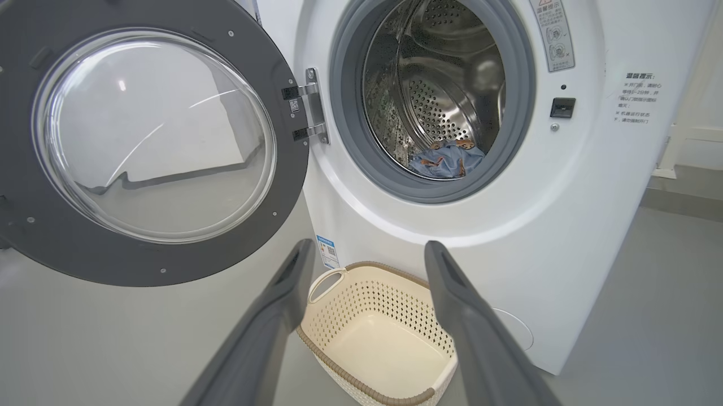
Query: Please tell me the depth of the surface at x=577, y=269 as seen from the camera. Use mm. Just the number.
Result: 342
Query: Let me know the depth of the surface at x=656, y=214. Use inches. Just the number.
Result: 32.9
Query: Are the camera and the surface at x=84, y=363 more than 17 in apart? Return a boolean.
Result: True
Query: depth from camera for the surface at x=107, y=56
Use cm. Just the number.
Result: 30.2
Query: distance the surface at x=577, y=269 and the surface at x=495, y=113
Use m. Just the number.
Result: 0.438
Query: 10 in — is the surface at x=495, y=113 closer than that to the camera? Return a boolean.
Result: False
